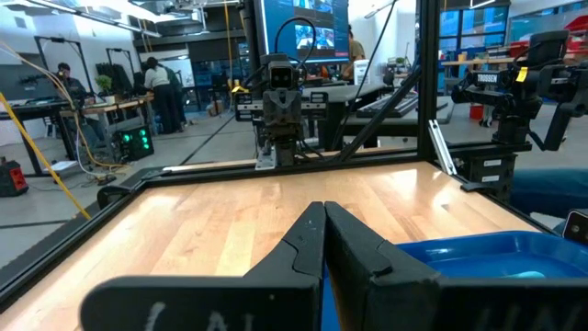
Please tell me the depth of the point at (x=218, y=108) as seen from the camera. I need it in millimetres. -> 5701 millimetres.
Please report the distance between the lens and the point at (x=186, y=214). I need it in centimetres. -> 60.3 centimetres.
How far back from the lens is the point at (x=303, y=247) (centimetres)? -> 7.1 centimetres.
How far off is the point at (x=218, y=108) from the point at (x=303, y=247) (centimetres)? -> 594.5 centimetres.
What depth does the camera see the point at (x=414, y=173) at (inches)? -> 27.7 inches.
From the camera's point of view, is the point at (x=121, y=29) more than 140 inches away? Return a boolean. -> True
